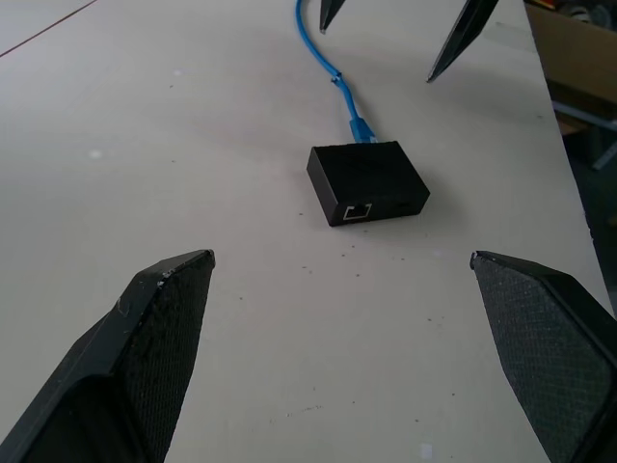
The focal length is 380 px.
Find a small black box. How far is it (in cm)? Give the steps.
Location: (364, 182)
Edges: (314, 188), (416, 173)
Size in the image = sqrt((416 - 314)^2 + (188 - 173)^2) = 103 px
Physical size: about 5.9 cm
Depth = focal length * physical size / size in the image = 380 * 5.9 / 103 = 21.8 cm
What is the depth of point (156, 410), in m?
0.067
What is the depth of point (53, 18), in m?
0.292
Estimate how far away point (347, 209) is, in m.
0.201
